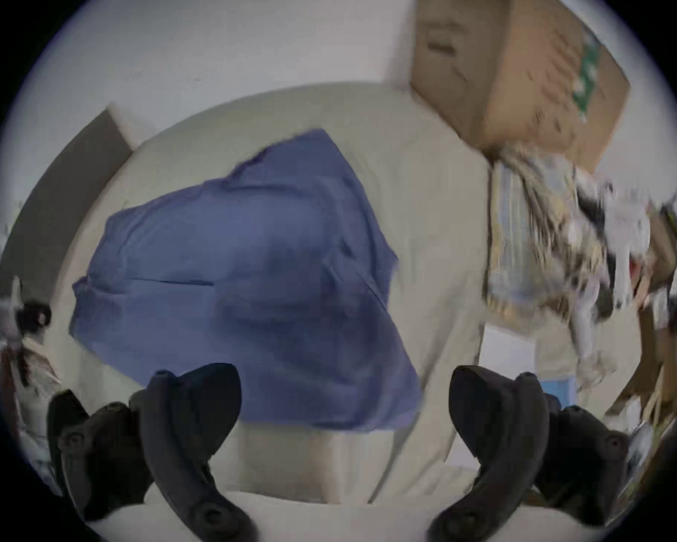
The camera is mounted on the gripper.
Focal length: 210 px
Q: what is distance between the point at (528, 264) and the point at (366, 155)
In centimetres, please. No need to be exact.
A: roughly 32 centimetres
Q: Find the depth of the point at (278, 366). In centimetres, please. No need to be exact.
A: roughly 20 centimetres
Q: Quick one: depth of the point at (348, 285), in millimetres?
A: roughly 226 millimetres
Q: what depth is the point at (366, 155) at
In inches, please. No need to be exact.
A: roughly 14 inches
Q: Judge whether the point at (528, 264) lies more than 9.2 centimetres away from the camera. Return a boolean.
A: true
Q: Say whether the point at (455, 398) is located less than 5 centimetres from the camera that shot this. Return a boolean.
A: false
